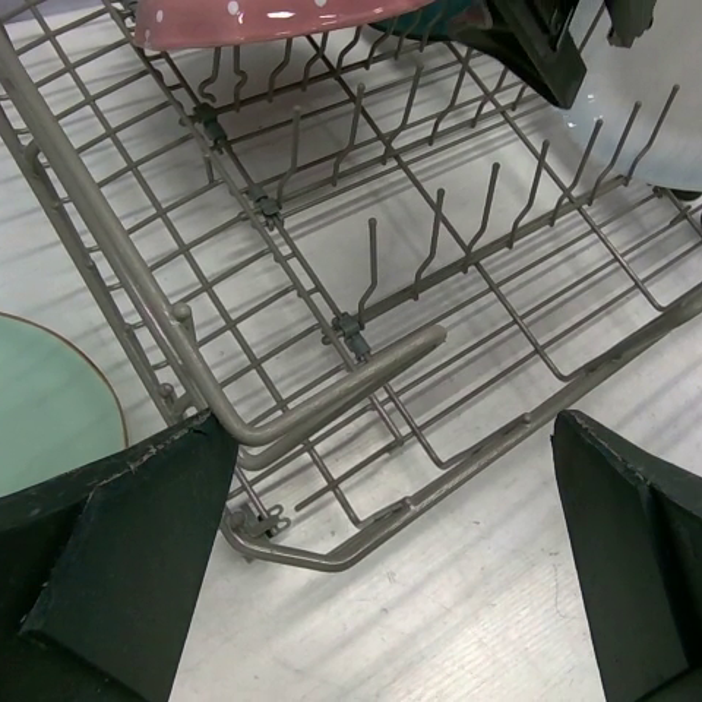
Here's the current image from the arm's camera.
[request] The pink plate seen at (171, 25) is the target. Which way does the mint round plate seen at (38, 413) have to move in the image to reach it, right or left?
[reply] Right
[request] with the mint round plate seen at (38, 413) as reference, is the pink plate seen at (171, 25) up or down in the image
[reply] Up
